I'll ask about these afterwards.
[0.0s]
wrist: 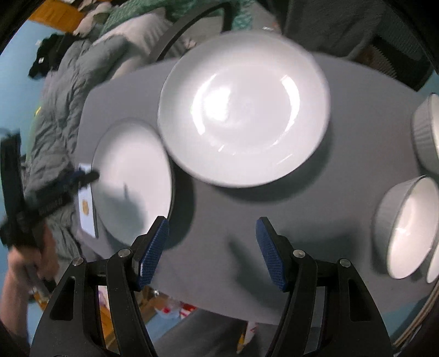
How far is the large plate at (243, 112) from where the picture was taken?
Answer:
roughly 0.168 meters
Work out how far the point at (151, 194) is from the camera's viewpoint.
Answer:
roughly 0.210 meters
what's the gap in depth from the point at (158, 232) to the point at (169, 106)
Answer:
roughly 0.072 meters
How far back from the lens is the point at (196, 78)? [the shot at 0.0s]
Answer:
roughly 0.168 meters
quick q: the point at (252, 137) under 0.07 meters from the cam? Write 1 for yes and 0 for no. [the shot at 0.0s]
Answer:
0
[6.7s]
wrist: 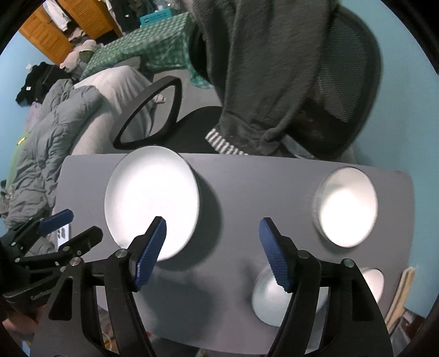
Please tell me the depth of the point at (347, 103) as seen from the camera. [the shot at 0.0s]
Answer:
roughly 0.131 meters
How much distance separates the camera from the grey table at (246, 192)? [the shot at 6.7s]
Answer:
roughly 0.248 meters
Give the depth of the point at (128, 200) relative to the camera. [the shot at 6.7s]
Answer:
roughly 0.267 meters
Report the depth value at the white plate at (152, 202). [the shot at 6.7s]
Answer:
roughly 0.264 meters
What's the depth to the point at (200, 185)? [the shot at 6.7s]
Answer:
roughly 0.261 meters
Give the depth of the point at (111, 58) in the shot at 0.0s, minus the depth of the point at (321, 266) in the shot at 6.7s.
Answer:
0.433 meters
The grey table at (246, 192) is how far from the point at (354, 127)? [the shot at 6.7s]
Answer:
roughly 0.212 meters
